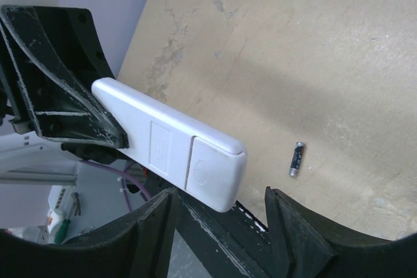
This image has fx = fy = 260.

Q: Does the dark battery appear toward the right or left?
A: right
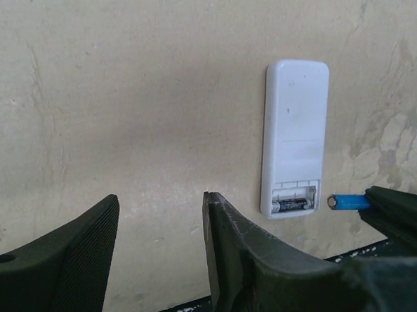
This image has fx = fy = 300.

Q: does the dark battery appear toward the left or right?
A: right
